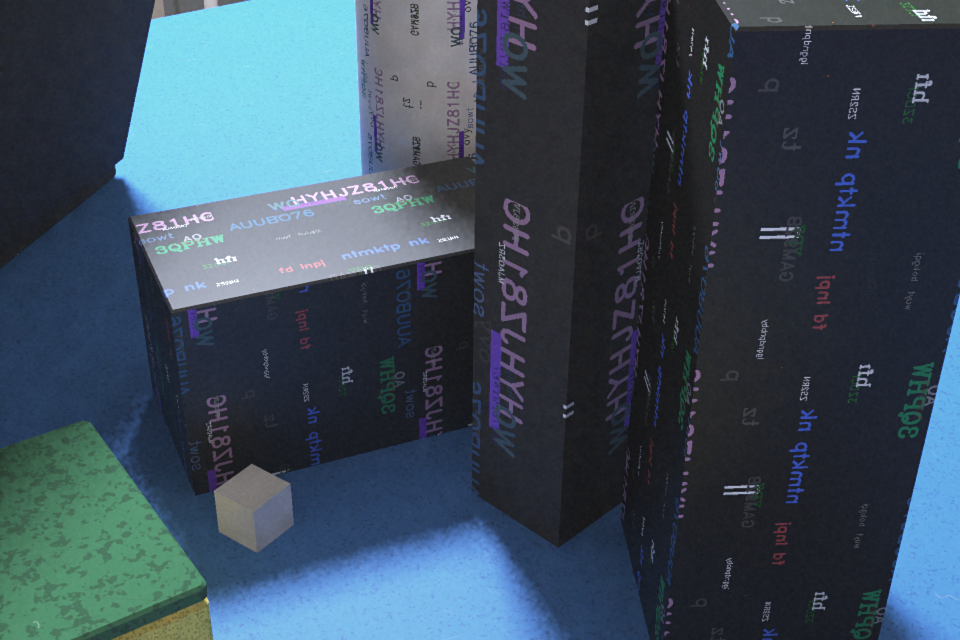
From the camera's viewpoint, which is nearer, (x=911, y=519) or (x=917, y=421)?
(x=917, y=421)

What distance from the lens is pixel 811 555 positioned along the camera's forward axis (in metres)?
0.38

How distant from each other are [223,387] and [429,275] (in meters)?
0.08

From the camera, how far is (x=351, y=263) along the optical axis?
0.45 m

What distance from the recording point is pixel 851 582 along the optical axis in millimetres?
382

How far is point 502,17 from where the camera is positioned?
369mm

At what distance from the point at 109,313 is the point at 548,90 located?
0.27m

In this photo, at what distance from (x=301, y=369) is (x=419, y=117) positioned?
12.4 centimetres

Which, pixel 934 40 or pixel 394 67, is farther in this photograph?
pixel 394 67

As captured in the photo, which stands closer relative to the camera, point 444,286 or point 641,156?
point 641,156

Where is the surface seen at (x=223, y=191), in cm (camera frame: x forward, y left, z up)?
(65.5, 12.3, 6.2)

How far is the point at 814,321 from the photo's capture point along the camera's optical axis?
1.092 ft

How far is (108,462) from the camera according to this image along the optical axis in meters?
0.43

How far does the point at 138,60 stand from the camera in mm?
626

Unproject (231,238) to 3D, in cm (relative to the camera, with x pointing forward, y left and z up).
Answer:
(46.3, 8.5, 2.8)

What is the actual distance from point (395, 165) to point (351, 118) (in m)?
0.19

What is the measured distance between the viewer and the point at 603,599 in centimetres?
42.5

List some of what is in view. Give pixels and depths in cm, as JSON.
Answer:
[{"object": "cube", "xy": [254, 507], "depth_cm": 43.3}]
